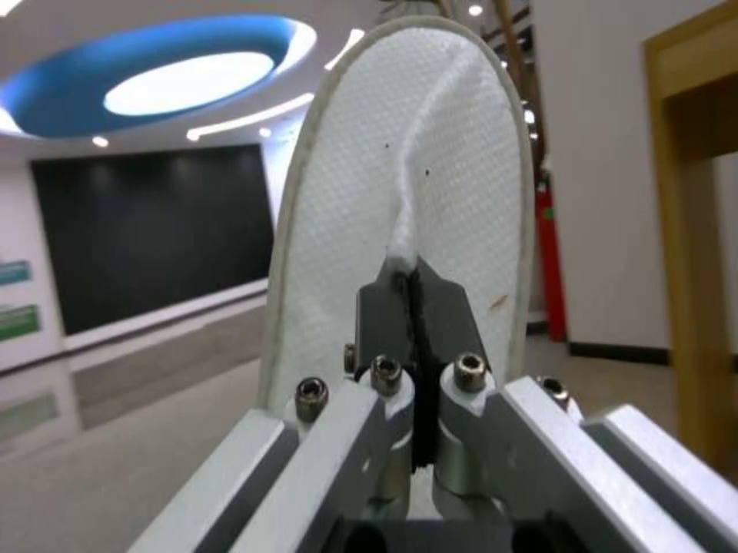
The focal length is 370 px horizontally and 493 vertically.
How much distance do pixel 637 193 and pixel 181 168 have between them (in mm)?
6031

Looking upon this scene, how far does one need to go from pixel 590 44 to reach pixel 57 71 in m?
5.435

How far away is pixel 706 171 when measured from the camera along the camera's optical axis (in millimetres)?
936

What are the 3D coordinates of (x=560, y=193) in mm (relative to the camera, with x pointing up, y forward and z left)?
(264, 1571, -810)

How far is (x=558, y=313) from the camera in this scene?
1763mm

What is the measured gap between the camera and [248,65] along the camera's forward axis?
16.711ft

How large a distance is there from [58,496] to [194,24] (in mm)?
4060

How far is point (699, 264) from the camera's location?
86.5 cm

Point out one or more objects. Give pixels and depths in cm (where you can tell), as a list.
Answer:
- white slipper [399, 192]
- big glowing oval ceiling light [187, 81]: 500.4 cm

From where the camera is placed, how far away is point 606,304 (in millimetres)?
1487

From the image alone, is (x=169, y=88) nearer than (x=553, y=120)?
No

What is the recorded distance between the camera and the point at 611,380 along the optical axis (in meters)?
1.326

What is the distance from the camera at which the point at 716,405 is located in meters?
0.886

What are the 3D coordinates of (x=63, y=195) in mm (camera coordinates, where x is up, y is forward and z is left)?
(964, 5887, 4916)

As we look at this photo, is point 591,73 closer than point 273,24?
Yes

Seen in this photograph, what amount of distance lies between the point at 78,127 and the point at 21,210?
1.434 meters

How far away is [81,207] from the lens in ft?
19.518

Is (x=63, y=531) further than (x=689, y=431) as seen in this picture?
Yes
